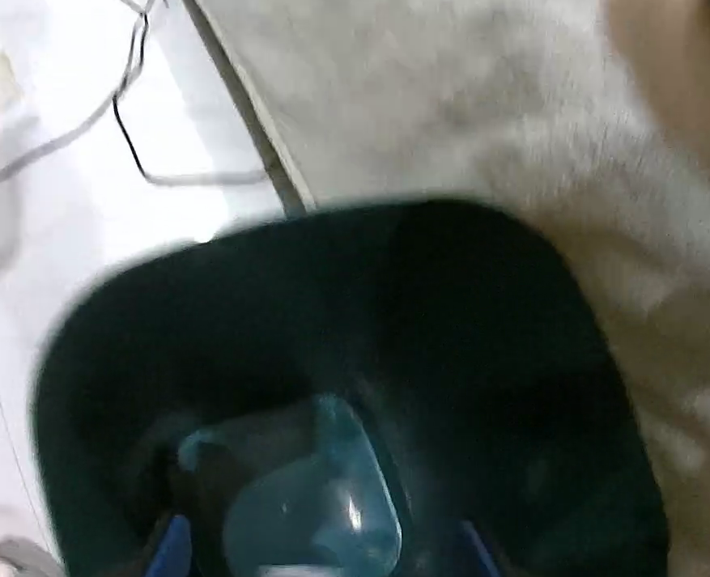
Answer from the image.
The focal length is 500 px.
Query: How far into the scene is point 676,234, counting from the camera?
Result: Somewhere near 154 mm.
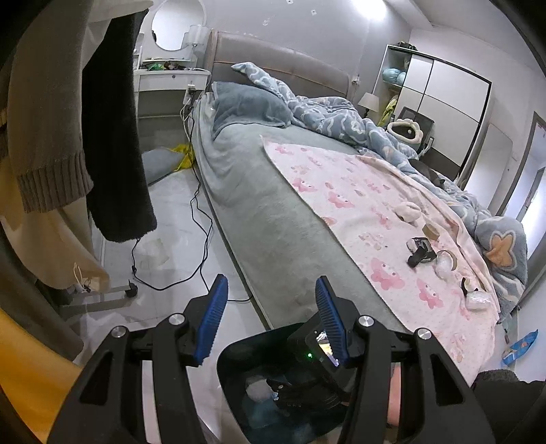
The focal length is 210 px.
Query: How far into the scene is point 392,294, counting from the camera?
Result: Somewhere near 275 mm.
